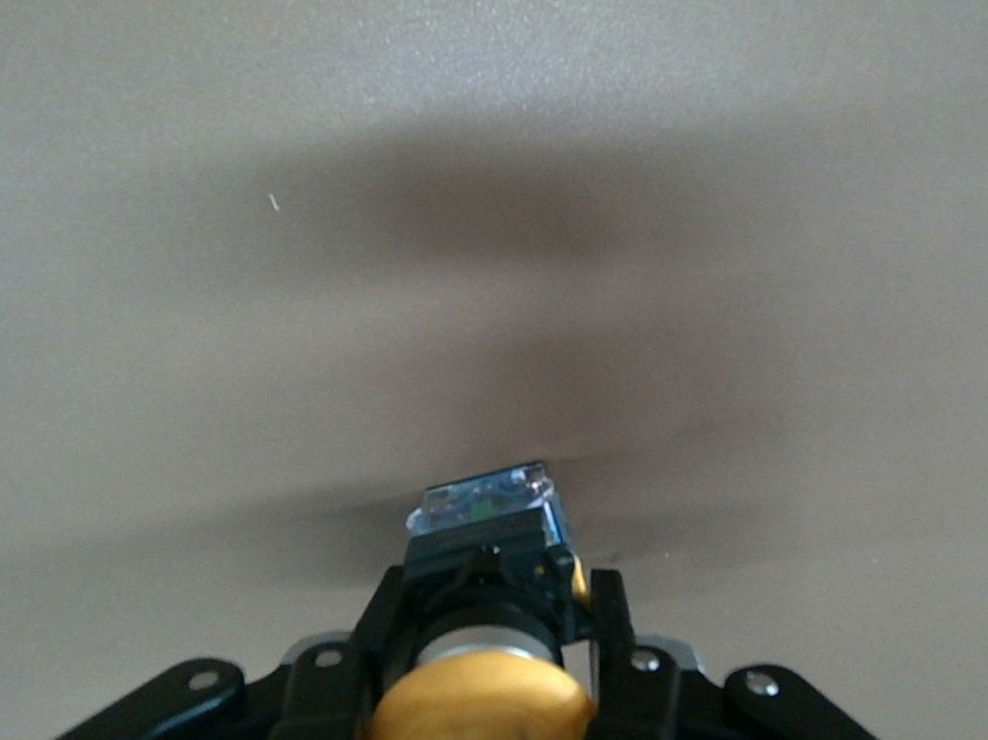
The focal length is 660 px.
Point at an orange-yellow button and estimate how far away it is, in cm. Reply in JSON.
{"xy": [482, 715], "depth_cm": 9.9}
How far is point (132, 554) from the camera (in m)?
0.180
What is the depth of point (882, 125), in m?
0.146
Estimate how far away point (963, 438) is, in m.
0.172
